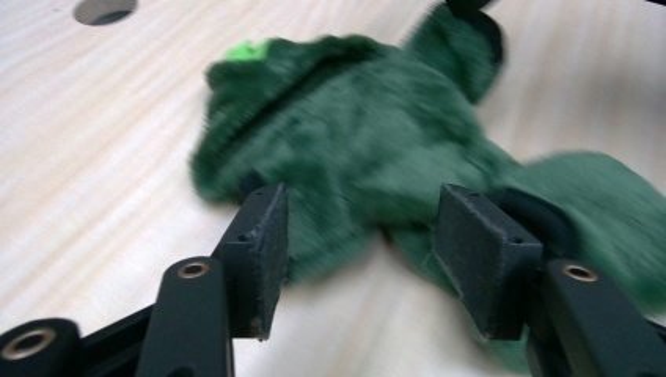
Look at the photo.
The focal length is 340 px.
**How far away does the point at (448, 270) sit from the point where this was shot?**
0.095 m

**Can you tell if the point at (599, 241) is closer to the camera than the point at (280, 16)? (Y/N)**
Y

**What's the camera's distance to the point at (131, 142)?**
0.211 m

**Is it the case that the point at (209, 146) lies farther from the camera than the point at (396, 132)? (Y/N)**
Y

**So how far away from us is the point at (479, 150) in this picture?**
0.157 m

